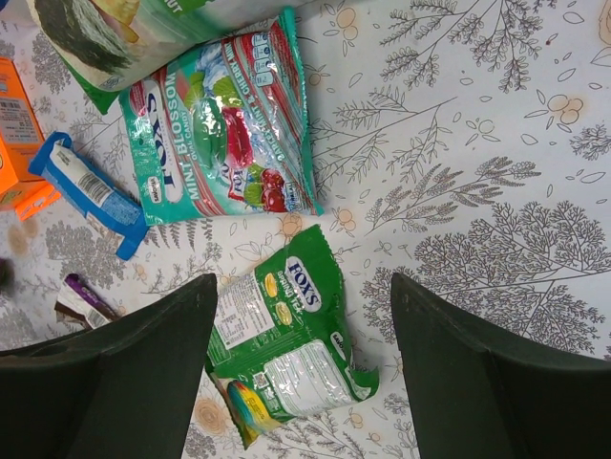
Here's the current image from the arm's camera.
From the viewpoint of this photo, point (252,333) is 0.299 m away.
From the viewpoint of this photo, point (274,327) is 0.287 m away.
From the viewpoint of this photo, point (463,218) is 0.237 m away.
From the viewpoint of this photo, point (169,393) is 0.099 m away.
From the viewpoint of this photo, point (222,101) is 0.260 m away.
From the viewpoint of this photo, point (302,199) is 0.264 m away.
